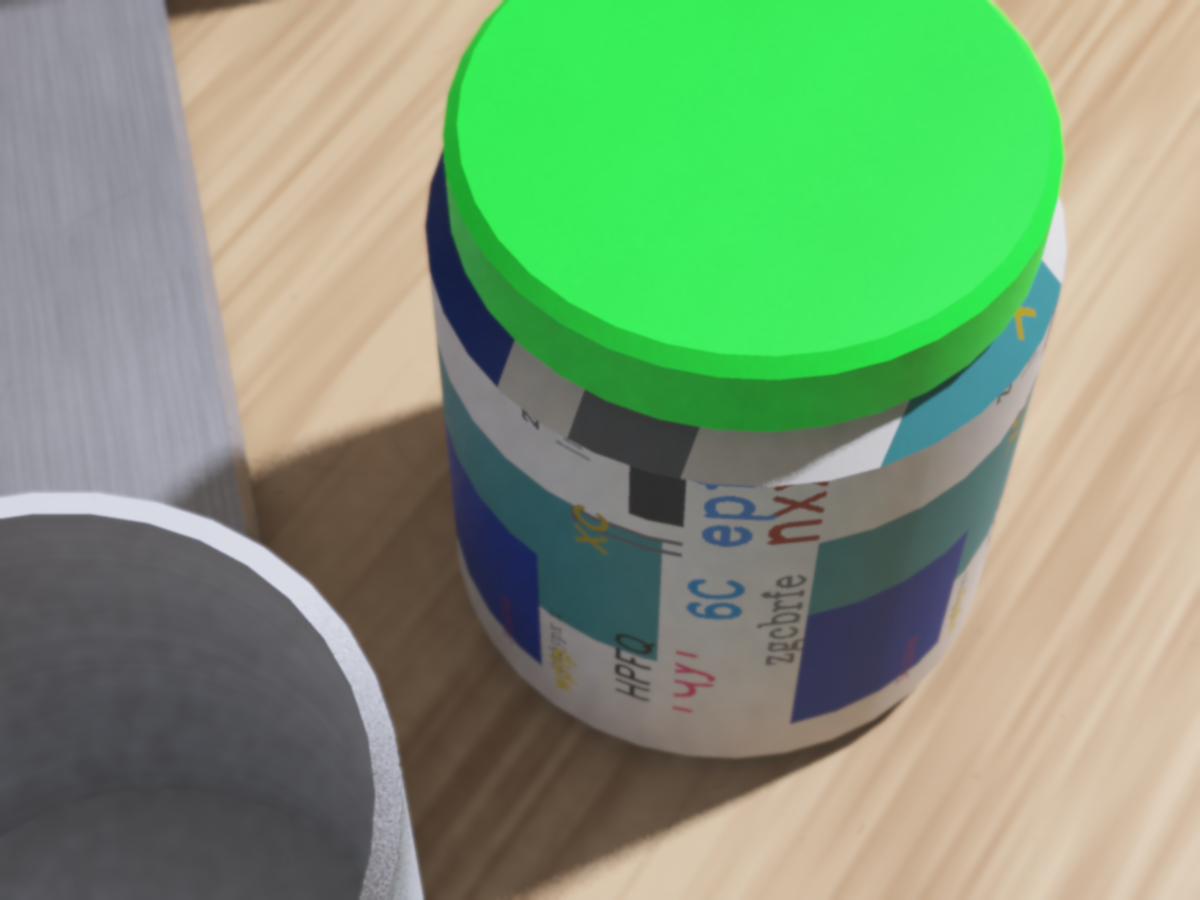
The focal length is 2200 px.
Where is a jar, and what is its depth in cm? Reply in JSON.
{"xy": [738, 347], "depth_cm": 25.9}
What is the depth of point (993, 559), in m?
0.362
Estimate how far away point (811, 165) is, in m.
0.274
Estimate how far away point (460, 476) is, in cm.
31.9
